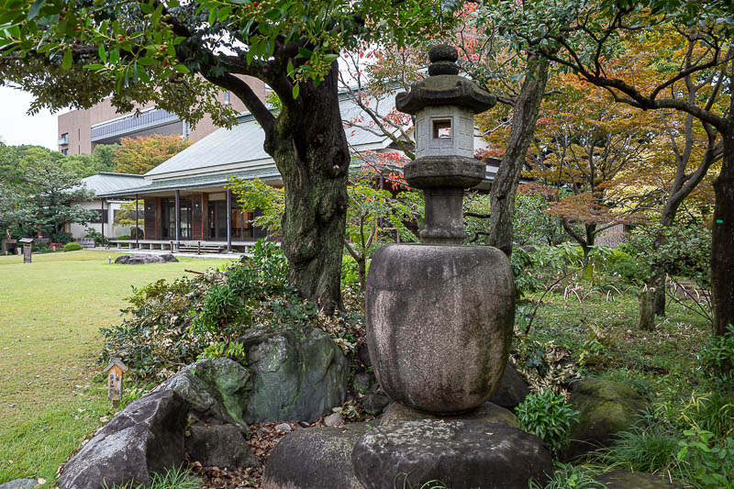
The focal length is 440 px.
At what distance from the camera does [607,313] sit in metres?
8.27

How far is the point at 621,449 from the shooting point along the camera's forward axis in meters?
3.19

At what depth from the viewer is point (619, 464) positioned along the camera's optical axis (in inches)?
121

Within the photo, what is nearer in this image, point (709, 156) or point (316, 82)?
point (316, 82)

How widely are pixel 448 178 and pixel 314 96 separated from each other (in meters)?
2.35

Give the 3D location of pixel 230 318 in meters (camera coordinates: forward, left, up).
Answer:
(4.90, 1.50, -0.82)

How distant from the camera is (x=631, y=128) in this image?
32.4 ft

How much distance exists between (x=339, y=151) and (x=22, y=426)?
13.5 feet

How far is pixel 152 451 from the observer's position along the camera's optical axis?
2.95m

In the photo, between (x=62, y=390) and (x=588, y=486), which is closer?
(x=588, y=486)

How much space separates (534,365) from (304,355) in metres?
2.38

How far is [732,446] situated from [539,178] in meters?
10.3

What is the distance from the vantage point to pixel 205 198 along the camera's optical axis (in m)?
23.7

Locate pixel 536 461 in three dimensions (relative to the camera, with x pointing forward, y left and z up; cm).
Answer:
(270, -103, -132)

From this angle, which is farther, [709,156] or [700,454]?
[709,156]

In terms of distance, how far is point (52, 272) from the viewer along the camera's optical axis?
1426 cm

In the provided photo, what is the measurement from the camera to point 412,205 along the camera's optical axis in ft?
25.5

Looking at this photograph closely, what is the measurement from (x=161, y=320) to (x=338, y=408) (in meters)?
2.80

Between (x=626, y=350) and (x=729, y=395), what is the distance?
8.47 feet

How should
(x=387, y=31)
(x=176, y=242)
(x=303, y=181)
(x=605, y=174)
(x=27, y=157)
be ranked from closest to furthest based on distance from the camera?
(x=387, y=31) → (x=303, y=181) → (x=605, y=174) → (x=176, y=242) → (x=27, y=157)

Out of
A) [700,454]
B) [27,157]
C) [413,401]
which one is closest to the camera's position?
[700,454]

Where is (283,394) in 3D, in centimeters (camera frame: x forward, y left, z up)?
(434, 82, -146)

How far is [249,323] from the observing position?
4910mm
